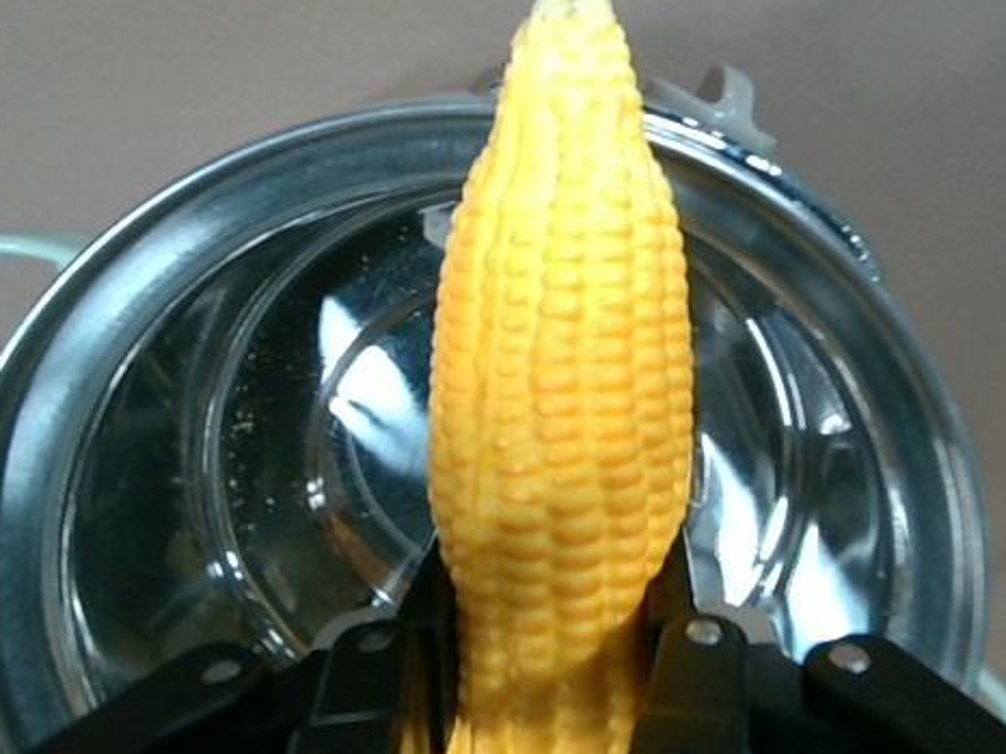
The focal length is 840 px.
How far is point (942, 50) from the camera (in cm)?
30.2
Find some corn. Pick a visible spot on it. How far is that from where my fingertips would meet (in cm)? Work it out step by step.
Where the fingertips would meet: at (561, 560), depth ≈ 16.4 cm
Corn: at (560, 387), depth ≈ 12.2 cm
Ahead = object depth − fingertip depth = 12.2 − 16.4 = -4.2 cm
Right of the fingertips ≈ 0.3 cm
Down from the fingertips ≈ -4.1 cm
Total distance = √(ahead² + right² + down²) = √((-4.2)² + 0.3² + (-4.1)²) = 5.9 cm
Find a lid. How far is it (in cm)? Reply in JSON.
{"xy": [245, 275], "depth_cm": 19.1}
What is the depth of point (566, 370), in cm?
12.2
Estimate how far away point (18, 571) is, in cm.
16.4
